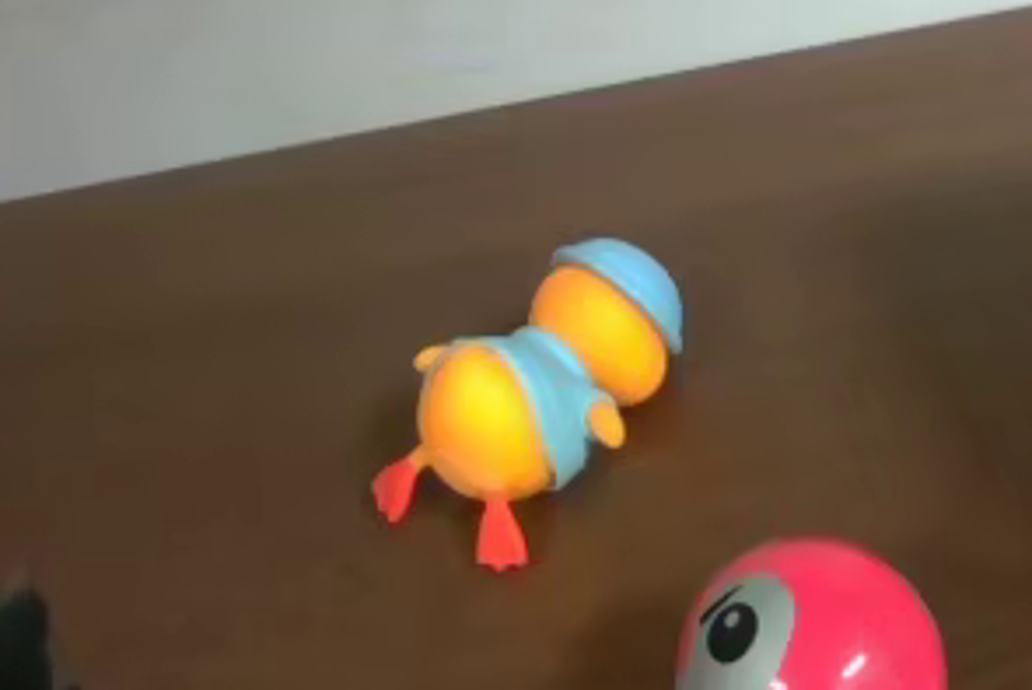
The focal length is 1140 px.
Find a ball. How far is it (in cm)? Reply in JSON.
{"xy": [809, 667], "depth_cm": 22.5}
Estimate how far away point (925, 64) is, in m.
0.583
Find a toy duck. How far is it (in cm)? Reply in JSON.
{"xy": [606, 302], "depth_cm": 37.2}
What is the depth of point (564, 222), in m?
0.507
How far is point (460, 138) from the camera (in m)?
0.604
